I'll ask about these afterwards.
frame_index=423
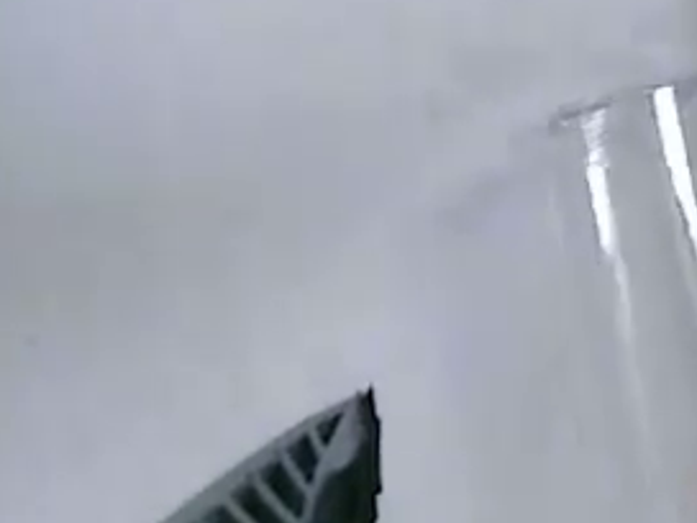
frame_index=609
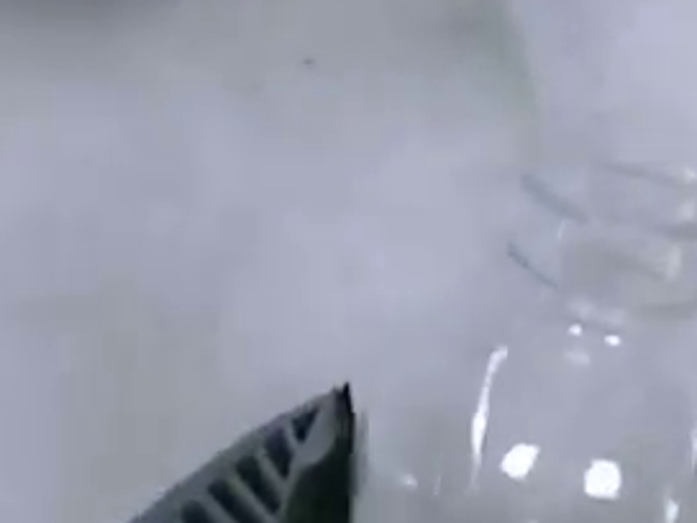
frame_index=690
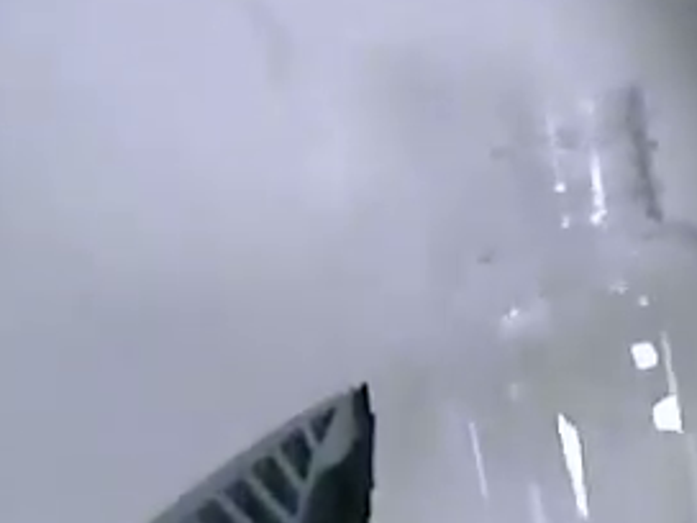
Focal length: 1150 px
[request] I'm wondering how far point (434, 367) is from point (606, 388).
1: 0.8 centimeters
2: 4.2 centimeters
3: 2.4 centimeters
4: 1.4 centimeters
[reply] 3
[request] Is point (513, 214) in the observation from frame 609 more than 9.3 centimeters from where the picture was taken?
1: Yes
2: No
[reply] 1
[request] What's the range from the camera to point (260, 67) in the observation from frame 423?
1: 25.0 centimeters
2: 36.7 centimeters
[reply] 1
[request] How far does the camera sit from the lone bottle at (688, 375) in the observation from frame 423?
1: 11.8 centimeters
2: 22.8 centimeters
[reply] 2
